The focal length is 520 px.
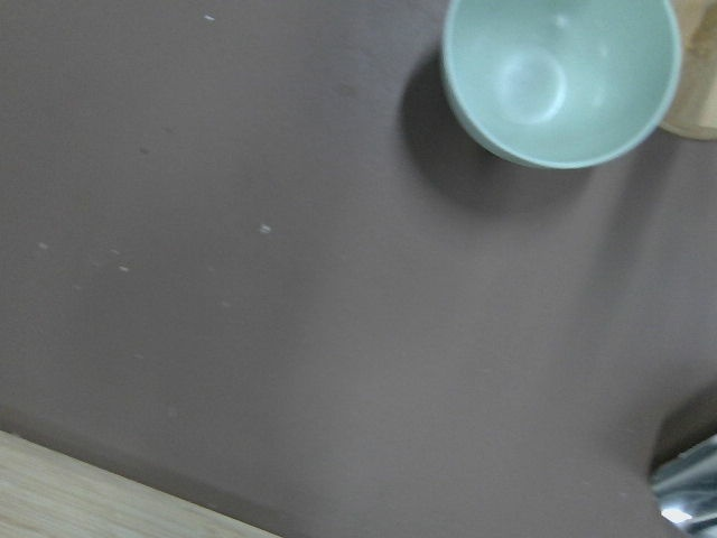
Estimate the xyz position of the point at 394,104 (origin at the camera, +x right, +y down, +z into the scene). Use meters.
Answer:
(0.022, -0.103, 0.329)

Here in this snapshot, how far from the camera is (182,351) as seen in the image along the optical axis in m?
0.320

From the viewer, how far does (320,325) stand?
326 millimetres

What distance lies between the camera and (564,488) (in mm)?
336

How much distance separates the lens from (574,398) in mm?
337

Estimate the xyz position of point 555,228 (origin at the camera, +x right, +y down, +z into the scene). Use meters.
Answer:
(0.127, -0.025, 0.336)

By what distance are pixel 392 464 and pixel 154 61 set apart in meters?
0.293

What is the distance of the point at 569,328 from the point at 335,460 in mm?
172

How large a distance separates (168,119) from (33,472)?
0.223 meters

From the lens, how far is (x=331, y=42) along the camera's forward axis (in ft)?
1.072

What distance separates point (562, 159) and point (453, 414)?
169 millimetres

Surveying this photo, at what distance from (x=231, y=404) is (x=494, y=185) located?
217 millimetres

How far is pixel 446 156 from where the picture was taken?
332mm

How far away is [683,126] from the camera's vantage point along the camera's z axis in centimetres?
33.6

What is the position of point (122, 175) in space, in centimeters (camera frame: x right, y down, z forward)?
(-14.6, -5.6, 31.8)

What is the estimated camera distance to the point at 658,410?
0.341 metres

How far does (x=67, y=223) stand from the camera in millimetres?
316

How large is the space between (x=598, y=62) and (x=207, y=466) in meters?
0.343
